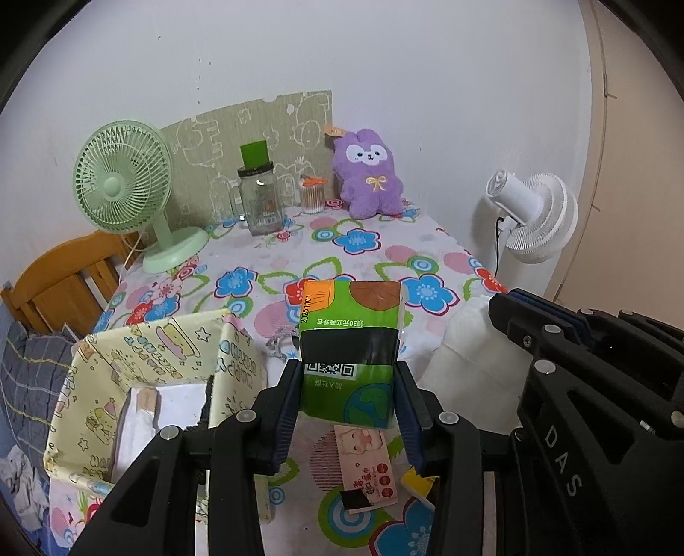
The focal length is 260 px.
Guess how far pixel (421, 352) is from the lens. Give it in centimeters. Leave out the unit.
27.0
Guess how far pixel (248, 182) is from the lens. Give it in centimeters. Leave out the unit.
43.4
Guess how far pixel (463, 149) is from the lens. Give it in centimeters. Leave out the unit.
60.9
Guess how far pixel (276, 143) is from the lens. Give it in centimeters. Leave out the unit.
51.6
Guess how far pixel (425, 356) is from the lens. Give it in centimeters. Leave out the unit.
26.5
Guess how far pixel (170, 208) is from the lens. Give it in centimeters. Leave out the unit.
53.3
